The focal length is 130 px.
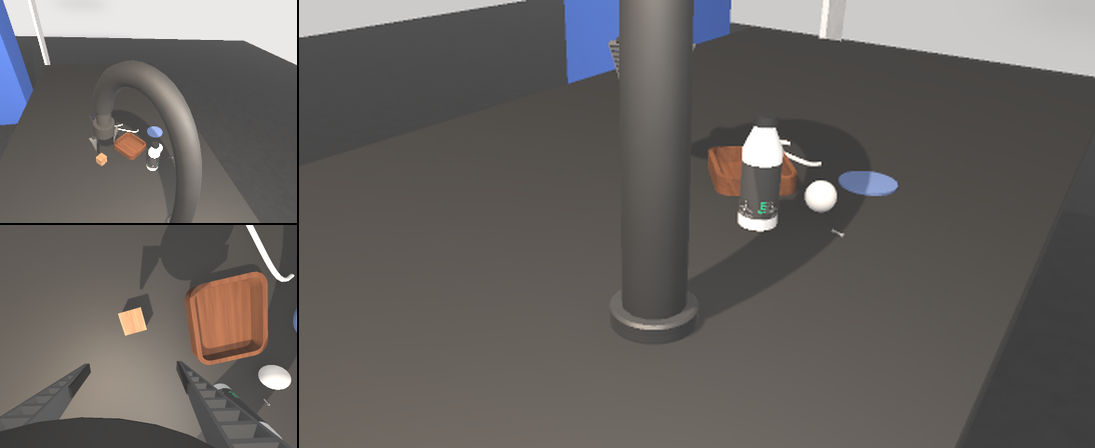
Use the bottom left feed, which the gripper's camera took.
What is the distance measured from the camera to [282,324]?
23.5 cm

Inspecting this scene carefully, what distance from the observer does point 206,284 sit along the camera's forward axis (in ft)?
0.621

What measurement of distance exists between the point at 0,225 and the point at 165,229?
24.0 cm

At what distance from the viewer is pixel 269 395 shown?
269 mm

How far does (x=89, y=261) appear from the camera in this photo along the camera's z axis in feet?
0.660

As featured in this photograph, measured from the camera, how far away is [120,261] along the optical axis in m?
0.202

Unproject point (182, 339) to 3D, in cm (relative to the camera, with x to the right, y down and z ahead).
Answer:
(6.3, 0.5, 23.5)

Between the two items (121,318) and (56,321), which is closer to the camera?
(121,318)

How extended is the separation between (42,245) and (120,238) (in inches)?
4.65

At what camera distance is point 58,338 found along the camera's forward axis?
0.746ft

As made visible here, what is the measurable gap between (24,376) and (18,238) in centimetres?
23.0

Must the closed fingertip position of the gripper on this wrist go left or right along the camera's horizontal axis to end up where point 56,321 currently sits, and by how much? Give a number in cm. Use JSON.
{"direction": "left", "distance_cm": 14.5}

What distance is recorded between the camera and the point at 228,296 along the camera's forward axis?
217 mm

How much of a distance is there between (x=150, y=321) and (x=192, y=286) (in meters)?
0.092

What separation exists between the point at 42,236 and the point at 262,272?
1.144ft

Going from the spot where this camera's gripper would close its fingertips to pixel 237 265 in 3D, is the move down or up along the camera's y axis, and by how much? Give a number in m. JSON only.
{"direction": "up", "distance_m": 0.142}

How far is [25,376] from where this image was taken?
24.2 cm

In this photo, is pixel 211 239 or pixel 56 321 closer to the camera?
pixel 211 239

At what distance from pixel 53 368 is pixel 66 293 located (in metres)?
0.141

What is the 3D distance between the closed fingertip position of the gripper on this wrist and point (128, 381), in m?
0.158

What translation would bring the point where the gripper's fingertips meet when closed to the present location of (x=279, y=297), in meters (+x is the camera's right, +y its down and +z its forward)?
(0.239, -0.092, 0.115)

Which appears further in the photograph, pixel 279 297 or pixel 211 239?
pixel 279 297

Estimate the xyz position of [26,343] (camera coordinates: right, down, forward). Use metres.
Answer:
(-0.215, 0.012, 0.227)

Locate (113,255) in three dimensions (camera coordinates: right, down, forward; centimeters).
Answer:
(-5.4, -12.6, 20.0)

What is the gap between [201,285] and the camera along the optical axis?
0.189 meters
